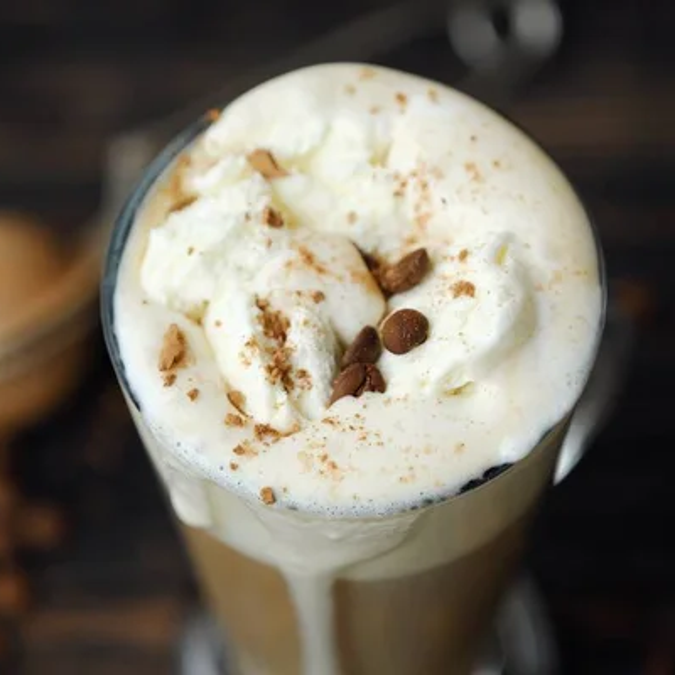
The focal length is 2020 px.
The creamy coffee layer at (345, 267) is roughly 73 mm across.
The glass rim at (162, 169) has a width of 80 mm.
